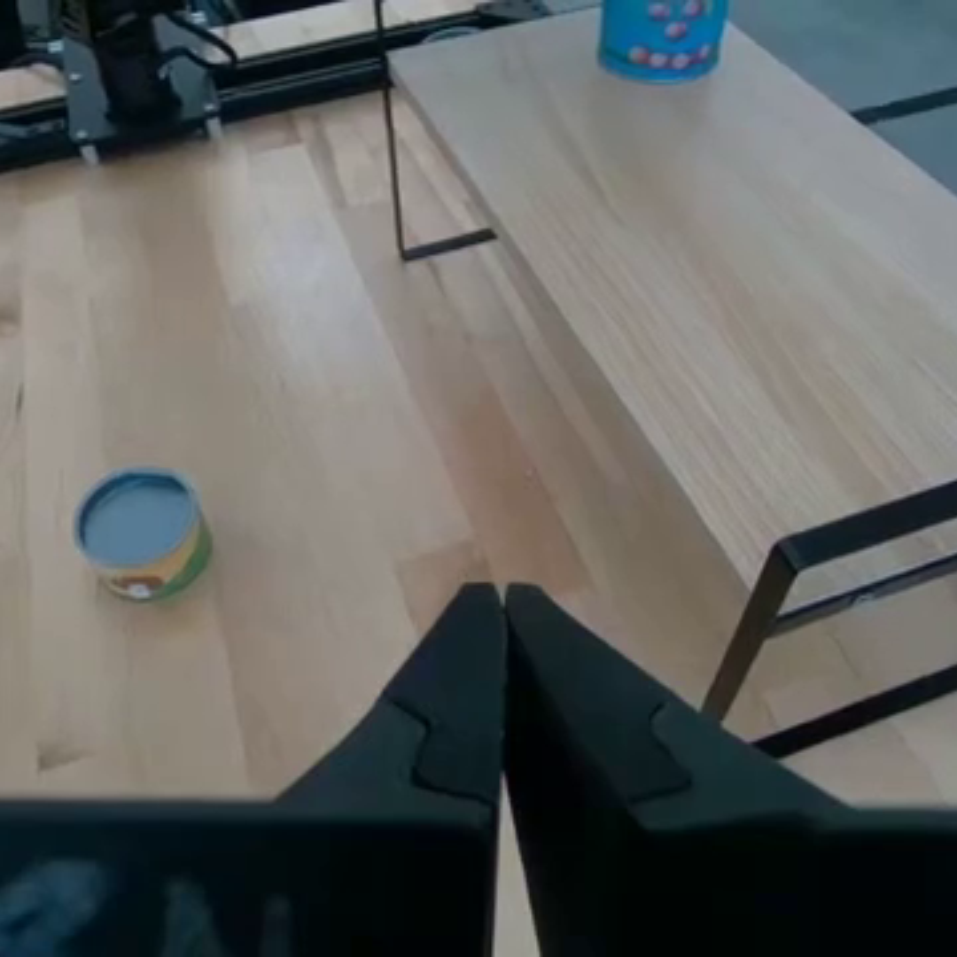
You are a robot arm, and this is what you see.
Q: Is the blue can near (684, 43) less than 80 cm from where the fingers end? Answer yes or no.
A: Yes.
